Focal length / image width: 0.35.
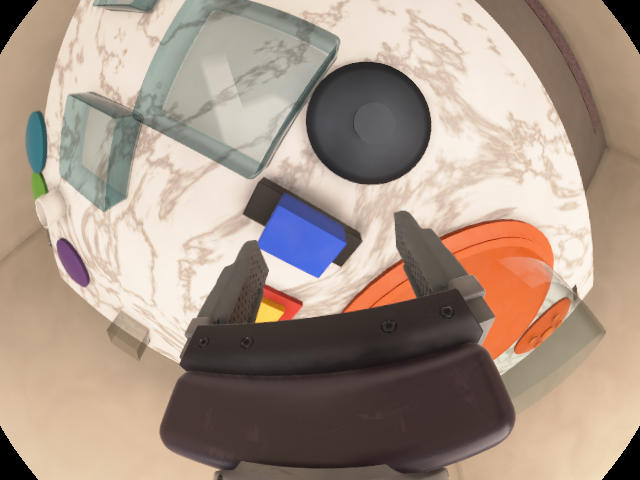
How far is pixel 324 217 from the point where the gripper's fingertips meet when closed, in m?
0.161

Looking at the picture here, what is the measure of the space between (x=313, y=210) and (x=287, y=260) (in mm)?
78

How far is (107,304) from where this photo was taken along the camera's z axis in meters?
0.518

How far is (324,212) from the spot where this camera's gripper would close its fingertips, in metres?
0.194

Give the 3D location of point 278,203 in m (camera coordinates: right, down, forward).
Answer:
(-0.054, -0.047, 0.283)

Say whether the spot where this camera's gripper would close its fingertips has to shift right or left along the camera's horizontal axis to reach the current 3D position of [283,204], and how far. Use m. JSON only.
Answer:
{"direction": "left", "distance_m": 0.050}

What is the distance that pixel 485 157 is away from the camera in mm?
290

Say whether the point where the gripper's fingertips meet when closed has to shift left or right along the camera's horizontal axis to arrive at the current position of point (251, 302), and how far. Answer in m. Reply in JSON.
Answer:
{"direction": "left", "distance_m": 0.046}

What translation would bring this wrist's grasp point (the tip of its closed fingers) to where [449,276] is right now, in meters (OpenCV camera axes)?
(0.047, 0.012, -0.075)

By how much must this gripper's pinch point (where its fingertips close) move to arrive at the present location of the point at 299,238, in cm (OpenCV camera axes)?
(-3.1, -0.4, 12.8)

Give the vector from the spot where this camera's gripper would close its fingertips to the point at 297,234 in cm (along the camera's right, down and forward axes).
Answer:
(-3.3, -0.9, 12.5)

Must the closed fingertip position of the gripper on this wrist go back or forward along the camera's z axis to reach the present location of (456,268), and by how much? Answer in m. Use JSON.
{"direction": "back", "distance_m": 0.073}

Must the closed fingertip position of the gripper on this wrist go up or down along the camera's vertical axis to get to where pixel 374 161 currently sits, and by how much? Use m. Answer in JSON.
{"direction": "up", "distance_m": 0.110}

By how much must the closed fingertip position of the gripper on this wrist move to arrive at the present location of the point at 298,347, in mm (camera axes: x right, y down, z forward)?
(-11, 28, -96)

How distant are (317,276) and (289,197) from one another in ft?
0.382

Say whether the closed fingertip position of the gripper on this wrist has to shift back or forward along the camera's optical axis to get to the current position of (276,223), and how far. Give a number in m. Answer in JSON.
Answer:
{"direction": "forward", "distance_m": 0.118}

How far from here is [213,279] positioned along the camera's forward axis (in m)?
0.425

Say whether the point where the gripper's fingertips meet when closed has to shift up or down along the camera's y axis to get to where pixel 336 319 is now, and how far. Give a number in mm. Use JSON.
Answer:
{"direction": "down", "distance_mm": 22}

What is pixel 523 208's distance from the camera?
330 millimetres

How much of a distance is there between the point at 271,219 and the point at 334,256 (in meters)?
0.095
